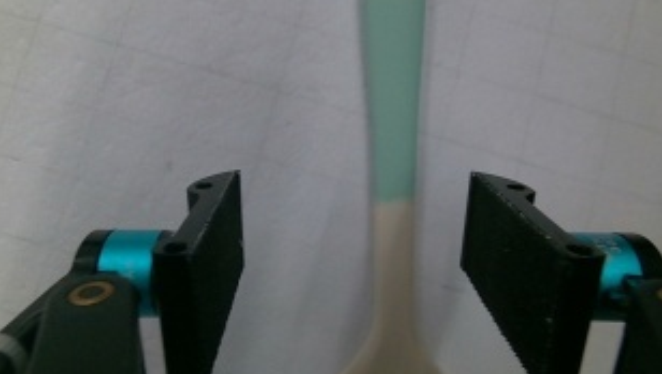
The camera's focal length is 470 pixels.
Tell me how far into the scene the spot at <452, 44> sits, measured from the camera. Use cm.

13.9 cm

Tell me how far into the scene the spoon at <392, 89> sits, measured from the camera. Use cm.

13.6 cm

Tell me how far into the scene the spot at <246, 155> sits, measured from the camera. Use cm.

13.1 cm

Tell me how far into the scene the spot at <587, 218> sits, measured from the camera. Use cm.

13.8 cm

Tell me how far into the scene the spot at <598, 362> sits, measured from the camera. Use cm.

13.5 cm

